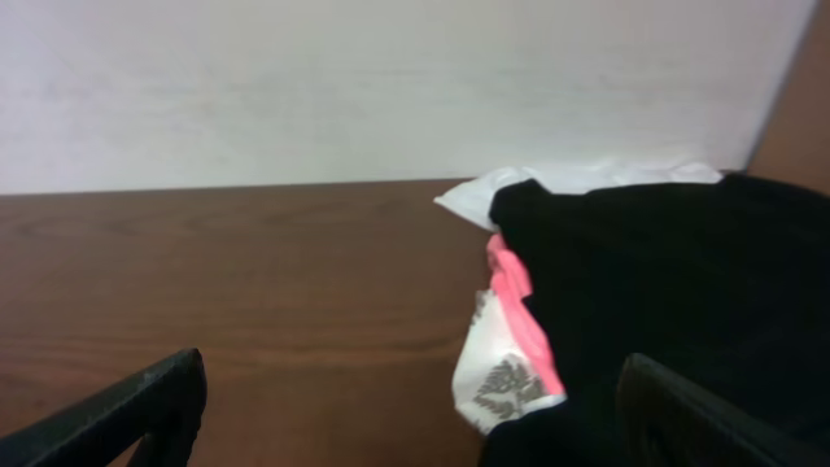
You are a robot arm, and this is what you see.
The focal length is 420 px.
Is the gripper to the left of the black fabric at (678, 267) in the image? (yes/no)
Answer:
yes
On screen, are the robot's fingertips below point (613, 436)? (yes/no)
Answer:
no
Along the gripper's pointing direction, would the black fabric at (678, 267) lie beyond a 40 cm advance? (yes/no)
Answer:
no
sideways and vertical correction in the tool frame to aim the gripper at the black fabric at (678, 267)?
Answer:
right: 22.1 cm; down: 10.1 cm
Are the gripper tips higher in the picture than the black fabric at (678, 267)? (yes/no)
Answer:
no
